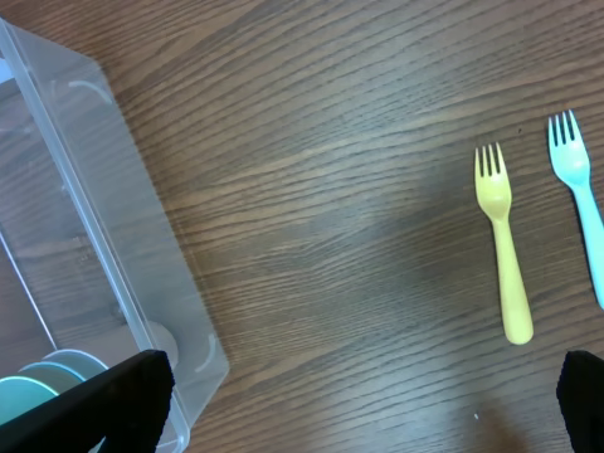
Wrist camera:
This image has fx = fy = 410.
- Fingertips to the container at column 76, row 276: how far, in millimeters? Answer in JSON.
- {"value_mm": 379}
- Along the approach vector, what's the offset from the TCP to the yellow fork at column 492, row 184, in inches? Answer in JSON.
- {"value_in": 8.8}
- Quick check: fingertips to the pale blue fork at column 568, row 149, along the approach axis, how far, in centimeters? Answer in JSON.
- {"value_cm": 22.3}
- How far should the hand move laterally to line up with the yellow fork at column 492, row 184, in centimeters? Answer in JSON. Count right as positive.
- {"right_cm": 10.0}
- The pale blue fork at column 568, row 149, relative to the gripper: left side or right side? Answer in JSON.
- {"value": "right"}
